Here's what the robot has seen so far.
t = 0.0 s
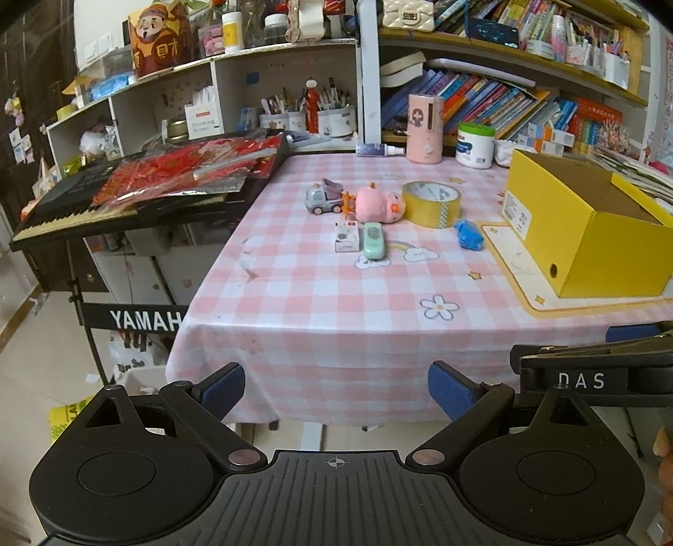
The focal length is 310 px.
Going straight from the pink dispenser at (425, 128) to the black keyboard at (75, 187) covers 39.7 inches.
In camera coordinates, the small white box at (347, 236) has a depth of 15.5 inches.
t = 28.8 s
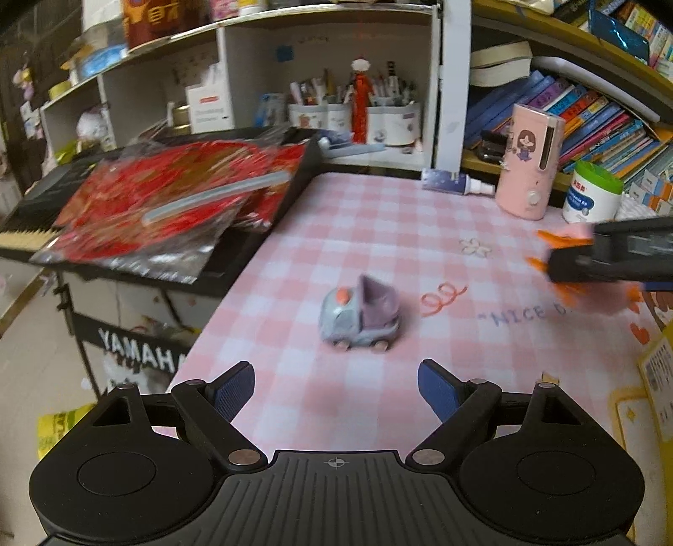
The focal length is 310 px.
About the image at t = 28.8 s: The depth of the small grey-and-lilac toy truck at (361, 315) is 8.8 inches.
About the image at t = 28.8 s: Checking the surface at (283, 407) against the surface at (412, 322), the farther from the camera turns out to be the surface at (412, 322).
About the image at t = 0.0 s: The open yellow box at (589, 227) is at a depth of 9.6 inches.
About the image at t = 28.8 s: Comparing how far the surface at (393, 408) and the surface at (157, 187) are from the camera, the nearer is the surface at (393, 408).
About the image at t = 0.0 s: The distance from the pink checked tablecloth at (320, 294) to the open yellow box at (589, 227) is 11.9 inches.
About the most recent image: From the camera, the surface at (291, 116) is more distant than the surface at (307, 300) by 13.8 inches.
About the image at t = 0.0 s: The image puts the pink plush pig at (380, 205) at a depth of 16.5 inches.
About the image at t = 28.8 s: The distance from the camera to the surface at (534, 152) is 13.2 inches.
